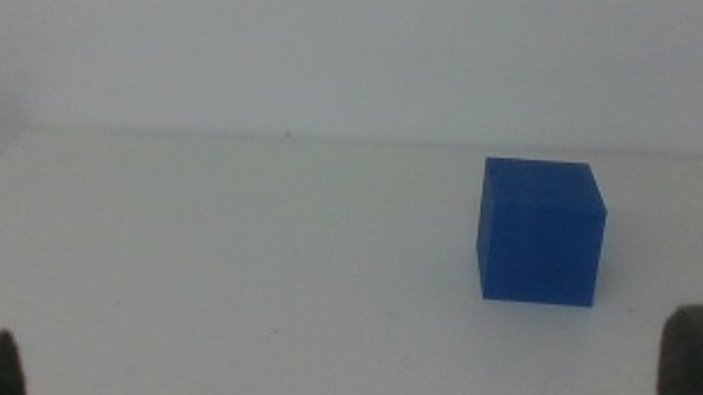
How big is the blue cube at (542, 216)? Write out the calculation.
True size ≈ 6.9 cm
Edge pixels: (536, 300), (546, 161)
Apparent size = sqrt((546 - 536)^2 + (300 - 161)^2) = 139 px
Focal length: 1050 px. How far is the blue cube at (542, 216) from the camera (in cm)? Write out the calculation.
Depth = focal length * true size / apparent size = 1050 * 6.9 / 139 = 52.1 cm
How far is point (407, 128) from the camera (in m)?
0.662
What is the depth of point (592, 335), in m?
0.477
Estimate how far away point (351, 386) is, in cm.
43.9
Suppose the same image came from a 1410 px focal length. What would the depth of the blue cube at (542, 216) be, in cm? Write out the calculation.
Depth = focal length * true size / apparent size = 1410 * 6.9 / 139 = 70.0 cm
